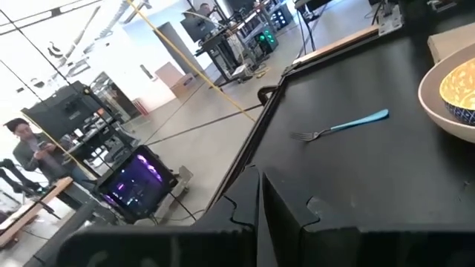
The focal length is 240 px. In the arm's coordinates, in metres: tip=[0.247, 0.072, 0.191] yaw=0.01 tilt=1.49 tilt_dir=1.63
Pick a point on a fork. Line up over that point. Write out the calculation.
Fork: pixel (307, 137)
Where the gripper would land: below the image
Gap right in the image ≈ 0.027 m
Gap up in the image ≈ 0.340 m
Image right, in the arm's axes = (cos(yaw), sin(yaw)) = (cos(0.01), sin(0.01)) = (1.000, 0.010)
Image up, in the arm's axes = (-sin(yaw), cos(yaw)) = (-0.010, 1.000)
Move = gap right × image right + gap up × image up = 0.027 × (1.000, 0.010) + 0.340 × (-0.010, 1.000) = (0.024, 0.340) m
Goal = tip + move = (0.247, 0.072) + (0.024, 0.340) = (0.271, 0.412) m
Distance to move = √(0.024² + 0.340²) = 0.341 m
Lined up to begin with (within 0.02 m)? 0.341 ≥ 0.02, so no
